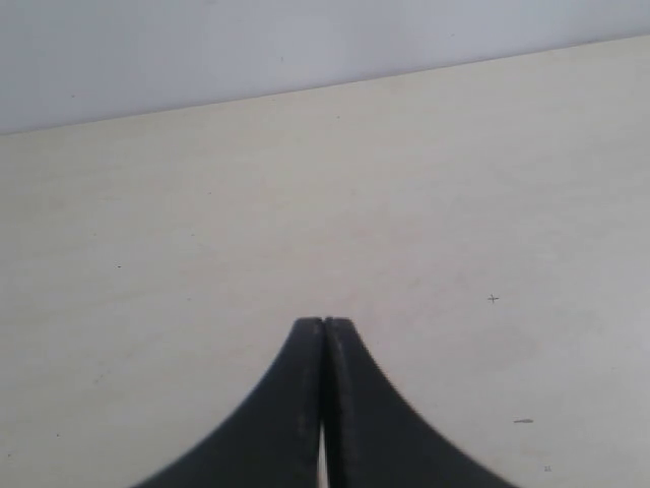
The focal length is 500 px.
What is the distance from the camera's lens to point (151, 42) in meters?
0.577

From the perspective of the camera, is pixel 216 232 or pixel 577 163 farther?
pixel 577 163

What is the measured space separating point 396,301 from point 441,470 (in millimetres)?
370

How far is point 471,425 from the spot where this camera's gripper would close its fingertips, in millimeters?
278

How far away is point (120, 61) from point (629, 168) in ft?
1.924

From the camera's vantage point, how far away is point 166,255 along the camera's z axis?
462 mm

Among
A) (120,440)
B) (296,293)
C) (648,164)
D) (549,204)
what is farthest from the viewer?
(648,164)

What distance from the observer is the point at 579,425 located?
35.3 cm

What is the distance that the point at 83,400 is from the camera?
1.190ft

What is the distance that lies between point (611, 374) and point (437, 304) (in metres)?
0.136

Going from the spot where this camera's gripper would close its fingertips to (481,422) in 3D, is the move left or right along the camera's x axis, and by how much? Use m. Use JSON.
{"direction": "right", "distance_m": 0.110}

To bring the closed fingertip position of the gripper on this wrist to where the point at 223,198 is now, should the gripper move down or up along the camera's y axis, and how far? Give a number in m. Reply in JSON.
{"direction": "up", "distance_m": 0.055}

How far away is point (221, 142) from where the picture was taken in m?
0.587

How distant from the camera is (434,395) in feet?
1.206

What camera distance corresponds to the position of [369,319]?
414 millimetres

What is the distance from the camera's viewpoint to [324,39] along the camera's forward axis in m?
0.641

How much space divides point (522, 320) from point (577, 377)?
0.057 meters

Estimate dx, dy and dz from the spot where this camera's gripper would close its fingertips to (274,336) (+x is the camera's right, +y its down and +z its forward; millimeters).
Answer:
(-40, 60, 282)

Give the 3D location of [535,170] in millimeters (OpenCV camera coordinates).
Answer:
(235, -56, 556)

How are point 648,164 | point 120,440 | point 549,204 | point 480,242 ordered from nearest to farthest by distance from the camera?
point 120,440, point 480,242, point 549,204, point 648,164

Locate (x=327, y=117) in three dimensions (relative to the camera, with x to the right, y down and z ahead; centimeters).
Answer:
(0.6, -13.1, 63.0)

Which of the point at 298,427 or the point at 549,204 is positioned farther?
the point at 549,204

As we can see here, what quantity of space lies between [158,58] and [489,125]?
0.405 m

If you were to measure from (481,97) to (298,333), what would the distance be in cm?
63.1

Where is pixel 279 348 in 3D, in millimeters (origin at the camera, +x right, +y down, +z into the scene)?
(-34, 100, 394)

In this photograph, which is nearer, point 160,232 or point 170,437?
point 170,437

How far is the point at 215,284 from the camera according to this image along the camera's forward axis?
438mm
